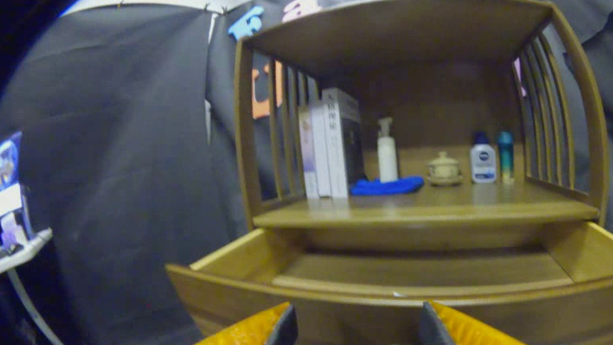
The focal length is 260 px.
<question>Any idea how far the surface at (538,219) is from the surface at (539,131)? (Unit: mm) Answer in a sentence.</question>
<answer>In the real scene, the surface at (538,219) and the surface at (539,131) are separated by 313 mm, point to point.</answer>
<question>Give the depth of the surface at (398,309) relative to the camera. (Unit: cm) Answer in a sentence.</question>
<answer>From the lens, the surface at (398,309) is about 13.7 cm away.</answer>
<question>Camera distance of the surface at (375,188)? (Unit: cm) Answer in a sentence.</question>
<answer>From the lens, the surface at (375,188) is about 51.4 cm away.</answer>
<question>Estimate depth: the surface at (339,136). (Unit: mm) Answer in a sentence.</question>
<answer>The camera is separated from the surface at (339,136) by 512 mm.</answer>
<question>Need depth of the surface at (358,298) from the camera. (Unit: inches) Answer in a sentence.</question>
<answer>The depth of the surface at (358,298) is 6.0 in.</answer>
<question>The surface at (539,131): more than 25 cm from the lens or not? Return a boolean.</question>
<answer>true</answer>
